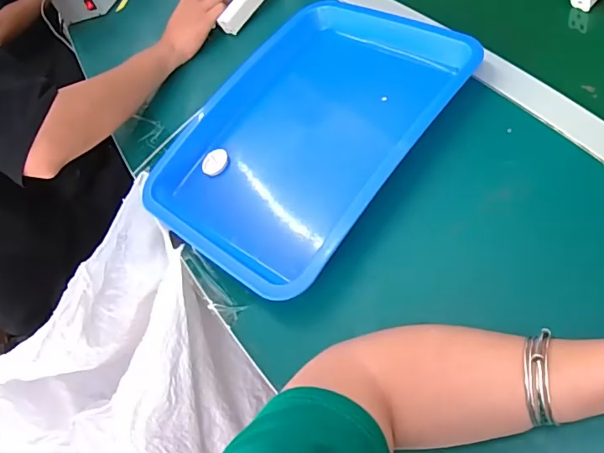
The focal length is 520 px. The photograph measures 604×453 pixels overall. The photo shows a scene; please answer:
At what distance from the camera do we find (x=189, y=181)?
57.7cm

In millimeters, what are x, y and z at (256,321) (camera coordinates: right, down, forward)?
(-44, 84, 469)

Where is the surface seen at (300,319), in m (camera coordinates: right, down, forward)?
(-0.003, 0.080, 0.451)

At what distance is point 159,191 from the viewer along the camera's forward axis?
58.3 cm

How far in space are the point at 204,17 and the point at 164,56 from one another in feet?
0.249

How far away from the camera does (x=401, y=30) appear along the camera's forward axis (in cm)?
55.3

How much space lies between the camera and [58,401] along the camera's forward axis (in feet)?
2.311

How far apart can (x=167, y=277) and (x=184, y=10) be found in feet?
1.294

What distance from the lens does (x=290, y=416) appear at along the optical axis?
0.265 m

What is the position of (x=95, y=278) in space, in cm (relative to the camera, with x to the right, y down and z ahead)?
(-23.4, 4.9, 53.4)

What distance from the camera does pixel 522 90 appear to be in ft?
1.576

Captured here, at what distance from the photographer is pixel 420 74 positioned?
1.740ft

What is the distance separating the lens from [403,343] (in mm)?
330

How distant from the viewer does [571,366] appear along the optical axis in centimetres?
28.7
